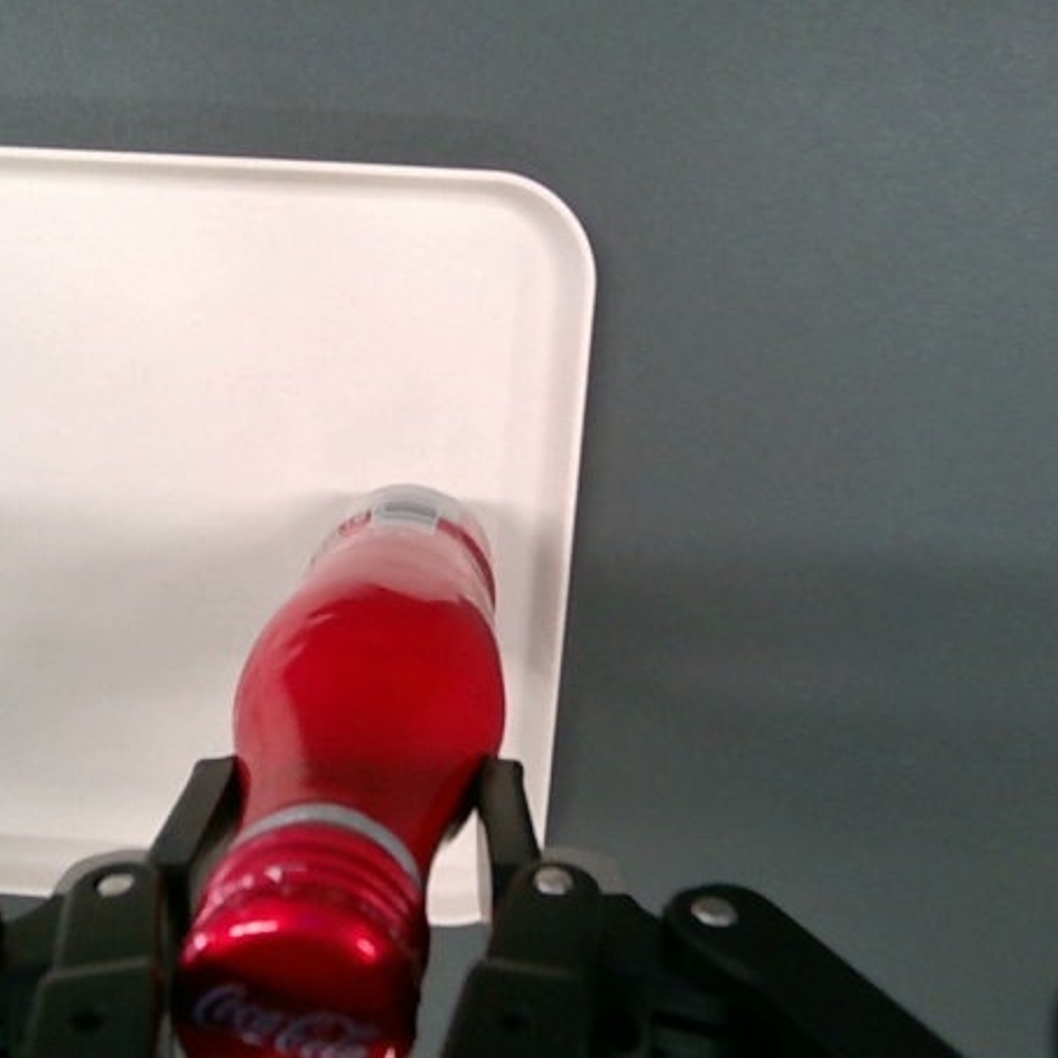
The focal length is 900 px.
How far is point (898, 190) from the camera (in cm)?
29.8
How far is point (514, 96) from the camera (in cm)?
29.6
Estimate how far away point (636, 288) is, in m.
0.306
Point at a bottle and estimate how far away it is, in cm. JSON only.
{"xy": [370, 718], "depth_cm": 14.2}
